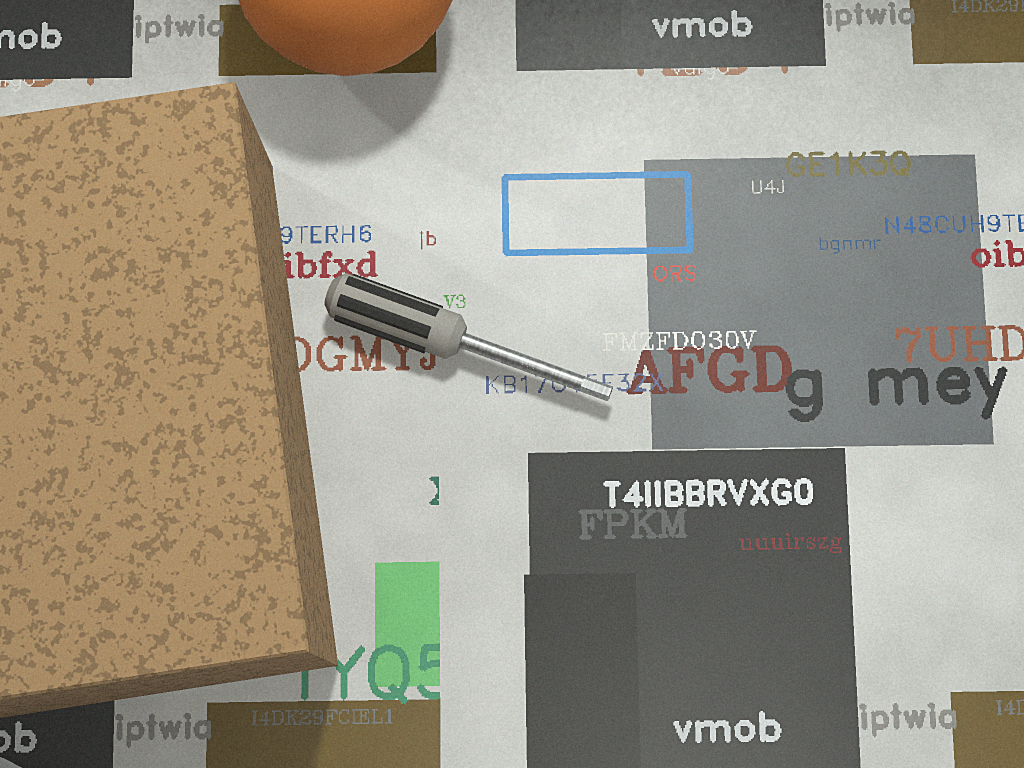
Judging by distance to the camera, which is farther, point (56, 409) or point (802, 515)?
point (802, 515)

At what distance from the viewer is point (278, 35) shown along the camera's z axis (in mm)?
598

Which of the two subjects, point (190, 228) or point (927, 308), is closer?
point (190, 228)

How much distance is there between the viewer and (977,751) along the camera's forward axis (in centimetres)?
59.5

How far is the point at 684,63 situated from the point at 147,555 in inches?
9.98

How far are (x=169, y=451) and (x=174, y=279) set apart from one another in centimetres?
5.1

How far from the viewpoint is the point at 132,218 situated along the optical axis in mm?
548

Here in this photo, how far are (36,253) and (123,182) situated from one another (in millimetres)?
33

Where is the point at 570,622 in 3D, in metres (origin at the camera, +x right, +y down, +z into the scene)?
(0.019, 0.077, 0.605)

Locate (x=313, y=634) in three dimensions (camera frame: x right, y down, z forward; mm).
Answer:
(-58, 73, 542)

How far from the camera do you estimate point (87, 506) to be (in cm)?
53.2

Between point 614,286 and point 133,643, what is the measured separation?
203 mm

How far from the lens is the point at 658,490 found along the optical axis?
0.613 metres

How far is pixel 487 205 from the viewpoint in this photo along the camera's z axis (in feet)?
2.075

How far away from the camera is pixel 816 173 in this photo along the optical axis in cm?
63.3

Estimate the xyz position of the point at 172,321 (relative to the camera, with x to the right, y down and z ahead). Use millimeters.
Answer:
(-98, -18, 542)

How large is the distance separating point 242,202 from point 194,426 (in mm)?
68

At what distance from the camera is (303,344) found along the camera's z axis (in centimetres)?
62.4

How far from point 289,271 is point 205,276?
0.281 ft

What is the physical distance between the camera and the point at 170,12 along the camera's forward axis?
647 millimetres

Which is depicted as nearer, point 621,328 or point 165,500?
point 165,500
